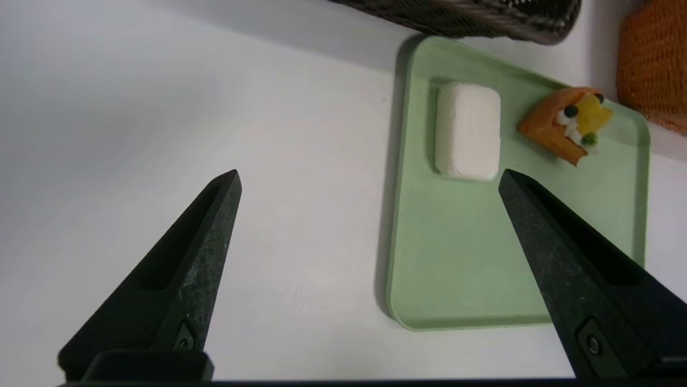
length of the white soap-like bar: 0.086 m
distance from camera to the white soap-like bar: 0.307 m
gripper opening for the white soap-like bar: 0.061 m
